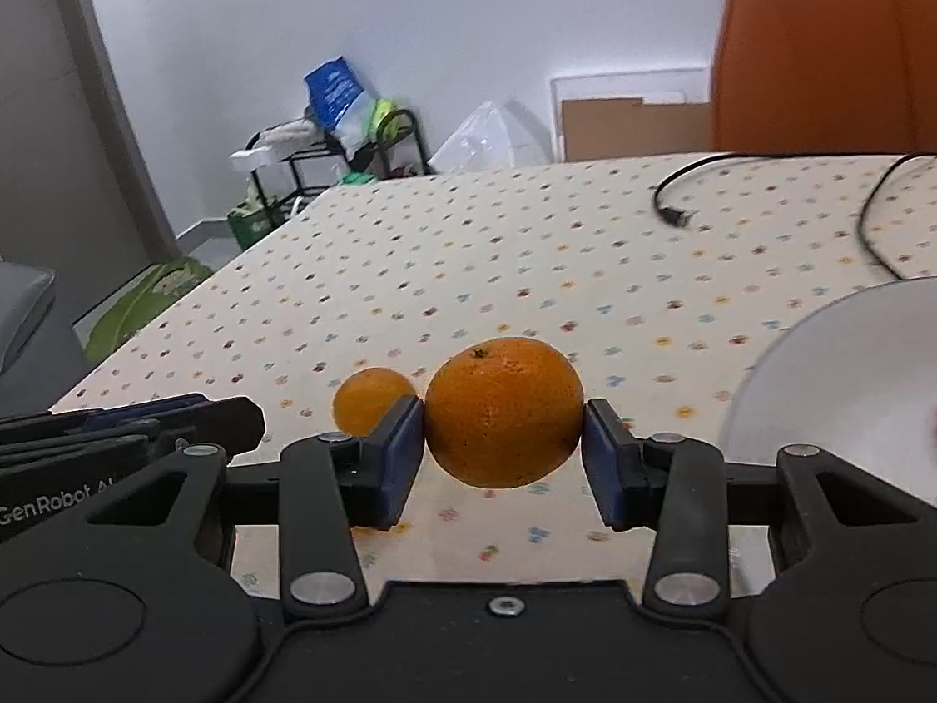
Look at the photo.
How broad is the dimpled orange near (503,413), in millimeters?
34 millimeters

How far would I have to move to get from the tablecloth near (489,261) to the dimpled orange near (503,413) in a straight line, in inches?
11.2 inches

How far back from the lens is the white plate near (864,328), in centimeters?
22.2 centimeters

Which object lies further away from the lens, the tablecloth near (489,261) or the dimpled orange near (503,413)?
The tablecloth

